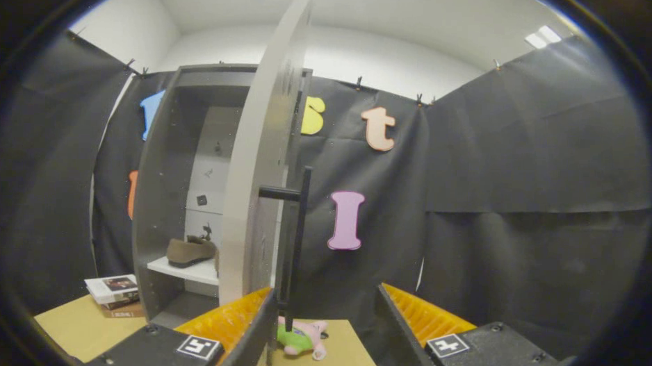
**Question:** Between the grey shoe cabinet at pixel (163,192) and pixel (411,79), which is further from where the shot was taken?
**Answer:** pixel (411,79)

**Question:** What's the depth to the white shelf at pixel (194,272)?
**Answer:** 18.5 inches

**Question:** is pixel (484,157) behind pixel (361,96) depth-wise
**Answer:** no

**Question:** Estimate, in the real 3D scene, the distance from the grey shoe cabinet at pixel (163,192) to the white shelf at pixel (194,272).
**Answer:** 11.0 inches

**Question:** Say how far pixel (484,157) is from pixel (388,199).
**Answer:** 21.3 inches

